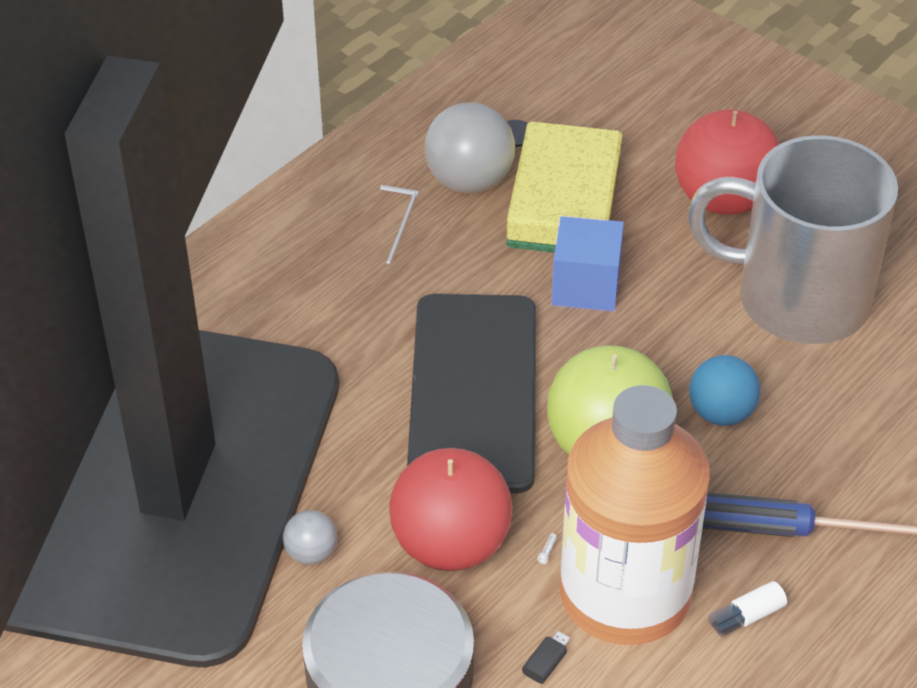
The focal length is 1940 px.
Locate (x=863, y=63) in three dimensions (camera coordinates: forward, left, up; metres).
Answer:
(2.627, -0.547, 0.380)

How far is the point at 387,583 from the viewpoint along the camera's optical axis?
0.98m

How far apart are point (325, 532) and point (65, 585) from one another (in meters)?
0.14

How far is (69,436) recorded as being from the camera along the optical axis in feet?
3.02

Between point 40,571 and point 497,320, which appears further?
point 497,320

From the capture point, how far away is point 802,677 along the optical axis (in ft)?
3.24

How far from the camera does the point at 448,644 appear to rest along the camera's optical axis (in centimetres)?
95.9

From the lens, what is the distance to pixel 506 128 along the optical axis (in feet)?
3.95

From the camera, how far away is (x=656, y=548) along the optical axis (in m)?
0.94

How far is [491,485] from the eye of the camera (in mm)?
1004

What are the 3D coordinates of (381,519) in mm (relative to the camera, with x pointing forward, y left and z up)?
(1056, 42, -95)

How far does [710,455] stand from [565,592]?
134 millimetres

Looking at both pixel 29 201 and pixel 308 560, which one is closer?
pixel 29 201

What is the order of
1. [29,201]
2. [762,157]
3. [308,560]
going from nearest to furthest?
[29,201] → [308,560] → [762,157]

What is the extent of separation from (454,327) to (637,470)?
0.25 m

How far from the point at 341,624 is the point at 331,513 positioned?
103mm

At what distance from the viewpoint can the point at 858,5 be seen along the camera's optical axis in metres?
2.71
